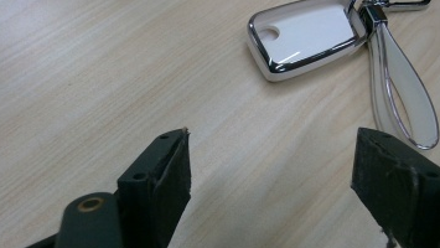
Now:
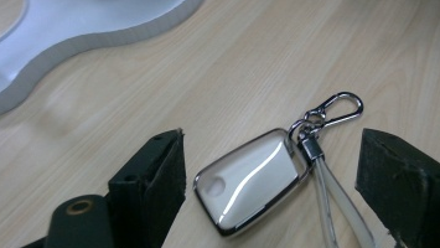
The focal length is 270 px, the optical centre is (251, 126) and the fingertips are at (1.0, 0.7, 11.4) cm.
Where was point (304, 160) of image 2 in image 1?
[363, 28]
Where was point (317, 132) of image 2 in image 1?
[382, 5]
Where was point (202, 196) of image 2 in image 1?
[258, 37]
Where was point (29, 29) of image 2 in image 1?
out of view
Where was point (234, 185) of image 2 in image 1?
[289, 35]
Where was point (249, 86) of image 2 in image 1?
out of view
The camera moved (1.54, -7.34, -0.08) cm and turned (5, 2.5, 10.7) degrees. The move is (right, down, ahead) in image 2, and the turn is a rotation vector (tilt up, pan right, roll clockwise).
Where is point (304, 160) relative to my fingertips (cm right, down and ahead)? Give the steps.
Same point in image 1: (363, 28)
Lens distortion: small
With the camera's turn undone = (363, 28) rotated by (-5, -2.5, -10.7) degrees = (329, 38)
Disparity in y = 38 - 160 = -122 px
Pixels from centre = 38 - 126 = -88 px
Depth = (focal length · move down - pixels from centre · move ahead) / disparity = (270 · (-7.34) - (-88) · (-0.08)) / (-122) = (-1981.8 - 7.04) / (-122) = -1988.84 / (-122) = 16.3 cm
Right of the camera = (x - centre x) · depth / focal length = (304 - 251) · 16.3 / 270 = 3.2 cm
Down from the camera = (y - centre y) · depth / focal length = (160 - 126) · 16.3 / 270 = 2.1 cm
From the fingertips = (right, down, depth) - fingertips = (3.2, 2.1, 16.3) - (1.0, 0.7, 11.4) = (2.2, 1.4, 4.9) cm
Between the fingers? no
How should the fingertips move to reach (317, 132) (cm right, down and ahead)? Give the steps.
Same point in image 1: (382, 5)
Lens distortion: small
With the camera's turn undone = (382, 5) rotated by (-5, -2.5, -10.7) degrees = (342, 14)
Disparity in y = 14 - 132 = -118 px
Pixels from centre = 14 - 126 = -112 px
Depth = (focal length · move down - pixels from centre · move ahead) / disparity = (270 · (-7.34) - (-112) · (-0.08)) / (-118) = (-1981.8 - 8.96) / (-118) = -1990.76 / (-118) = 16.9 cm
Right of the camera = (x - centre x) · depth / focal length = (317 - 251) · 16.9 / 270 = 4.1 cm
Down from the camera = (y - centre y) · depth / focal length = (132 - 126) · 16.9 / 270 = 0.4 cm
From the fingertips = (right, down, depth) - fingertips = (4.1, 0.4, 16.9) - (1.0, 0.7, 11.4) = (3.1, -0.3, 5.5) cm
Between the fingers? no
